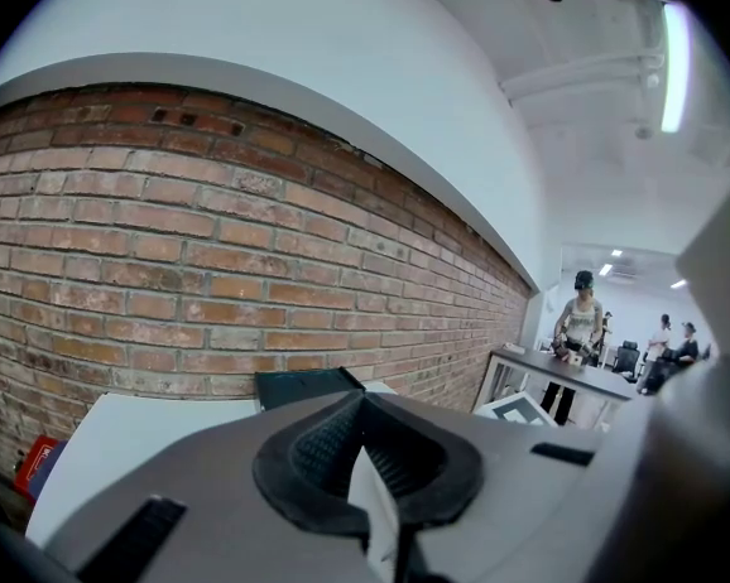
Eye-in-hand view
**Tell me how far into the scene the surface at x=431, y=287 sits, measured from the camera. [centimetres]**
I'd estimate 74.5 centimetres.

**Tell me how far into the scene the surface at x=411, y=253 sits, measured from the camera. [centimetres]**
I'd estimate 65.3 centimetres.

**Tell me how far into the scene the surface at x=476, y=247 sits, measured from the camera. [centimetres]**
I'd estimate 94.7 centimetres.

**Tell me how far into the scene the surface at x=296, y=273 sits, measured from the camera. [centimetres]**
I'd estimate 43.8 centimetres.

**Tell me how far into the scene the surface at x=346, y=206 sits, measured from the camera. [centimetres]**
I'd estimate 49.0 centimetres.

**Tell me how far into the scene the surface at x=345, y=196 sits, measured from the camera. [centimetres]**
I'd estimate 48.4 centimetres.

